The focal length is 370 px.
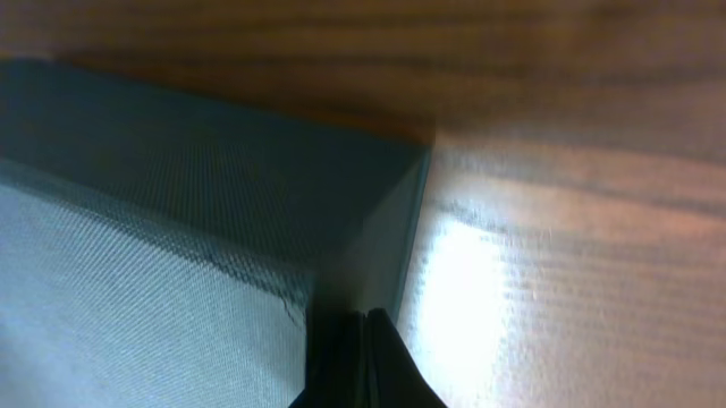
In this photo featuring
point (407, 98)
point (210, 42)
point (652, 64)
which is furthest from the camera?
point (210, 42)

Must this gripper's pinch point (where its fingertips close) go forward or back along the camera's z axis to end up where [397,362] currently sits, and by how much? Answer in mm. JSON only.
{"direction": "back", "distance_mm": 29}

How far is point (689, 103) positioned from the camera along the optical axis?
3.77 inches

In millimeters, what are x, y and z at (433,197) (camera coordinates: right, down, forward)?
(27, -2, 135)

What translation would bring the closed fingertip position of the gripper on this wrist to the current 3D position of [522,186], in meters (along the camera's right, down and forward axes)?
(0.054, -0.040, 0.026)

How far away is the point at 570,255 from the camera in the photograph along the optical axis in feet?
0.406

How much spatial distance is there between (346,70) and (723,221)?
12.2cm

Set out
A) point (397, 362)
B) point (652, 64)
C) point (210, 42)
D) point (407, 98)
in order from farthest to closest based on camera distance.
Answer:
point (210, 42), point (407, 98), point (652, 64), point (397, 362)

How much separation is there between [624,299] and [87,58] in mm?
248

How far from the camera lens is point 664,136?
0.101 m

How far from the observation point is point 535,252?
5.04 inches

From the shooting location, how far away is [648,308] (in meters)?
0.121

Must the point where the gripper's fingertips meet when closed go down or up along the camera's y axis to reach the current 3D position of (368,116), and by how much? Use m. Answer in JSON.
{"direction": "up", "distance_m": 0.066}

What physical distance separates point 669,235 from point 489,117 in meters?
0.064

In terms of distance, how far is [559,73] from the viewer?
10.4cm

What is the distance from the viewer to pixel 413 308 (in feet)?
0.523

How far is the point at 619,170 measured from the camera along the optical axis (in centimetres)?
10.8

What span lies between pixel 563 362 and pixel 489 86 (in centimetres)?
10.9

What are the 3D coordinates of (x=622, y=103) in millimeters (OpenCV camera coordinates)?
(73, -27, 101)

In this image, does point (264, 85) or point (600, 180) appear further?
point (264, 85)

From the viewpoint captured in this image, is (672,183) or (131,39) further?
(131,39)

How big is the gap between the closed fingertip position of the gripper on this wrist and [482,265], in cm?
6.4

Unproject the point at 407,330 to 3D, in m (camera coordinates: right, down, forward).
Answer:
(0.022, 0.058, 0.165)

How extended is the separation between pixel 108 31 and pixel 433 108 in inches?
5.92

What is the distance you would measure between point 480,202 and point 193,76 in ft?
0.418

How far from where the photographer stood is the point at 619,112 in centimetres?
10.2

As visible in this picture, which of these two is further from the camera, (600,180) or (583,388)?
(583,388)
